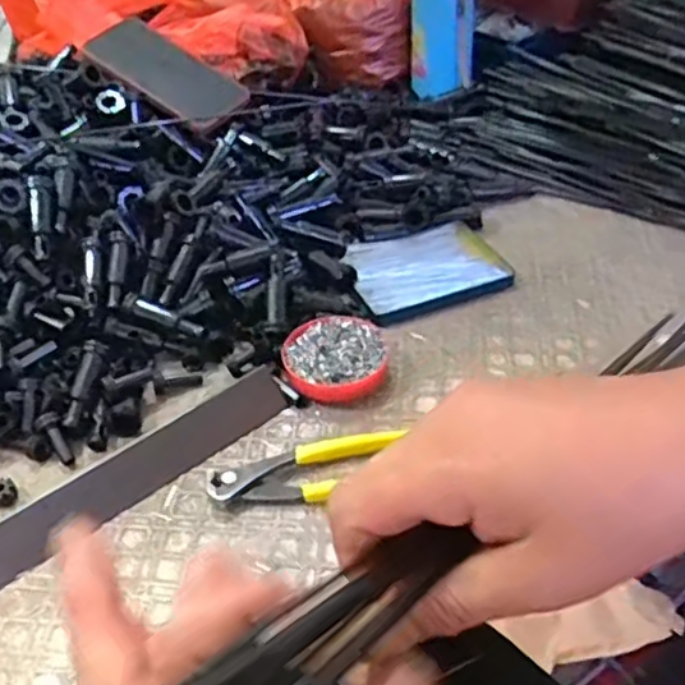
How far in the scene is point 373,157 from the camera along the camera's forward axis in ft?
2.641

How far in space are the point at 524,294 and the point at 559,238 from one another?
105 millimetres

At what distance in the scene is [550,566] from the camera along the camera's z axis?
0.214 metres

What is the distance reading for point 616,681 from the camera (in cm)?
111.2

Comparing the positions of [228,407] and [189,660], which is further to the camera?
[228,407]

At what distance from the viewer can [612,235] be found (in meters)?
0.732

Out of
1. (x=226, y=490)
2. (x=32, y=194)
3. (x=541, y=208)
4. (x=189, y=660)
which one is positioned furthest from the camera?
(x=541, y=208)

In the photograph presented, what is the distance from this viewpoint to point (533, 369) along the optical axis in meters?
0.593

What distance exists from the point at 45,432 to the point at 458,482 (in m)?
0.401

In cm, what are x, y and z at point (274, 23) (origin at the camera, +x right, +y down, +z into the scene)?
(-7.8, -34.9, 88.0)

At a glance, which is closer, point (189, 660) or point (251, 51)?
point (189, 660)

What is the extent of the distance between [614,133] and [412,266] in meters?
0.278

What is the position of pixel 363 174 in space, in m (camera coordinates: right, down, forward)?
(0.019, -0.163, 0.779)

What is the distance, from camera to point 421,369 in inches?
23.26

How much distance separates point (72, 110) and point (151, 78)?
0.125 m

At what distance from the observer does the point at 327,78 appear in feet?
3.256

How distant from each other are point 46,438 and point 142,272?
6.51 inches

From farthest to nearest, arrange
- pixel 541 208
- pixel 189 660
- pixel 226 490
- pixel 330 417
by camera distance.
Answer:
pixel 541 208, pixel 330 417, pixel 226 490, pixel 189 660

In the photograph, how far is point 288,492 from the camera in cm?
48.7

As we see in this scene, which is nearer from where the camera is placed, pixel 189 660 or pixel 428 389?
pixel 189 660

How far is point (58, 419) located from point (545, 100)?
24.99 inches

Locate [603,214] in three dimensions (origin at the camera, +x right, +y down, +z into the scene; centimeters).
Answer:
(24.4, -11.8, 75.9)

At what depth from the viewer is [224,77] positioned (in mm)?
836
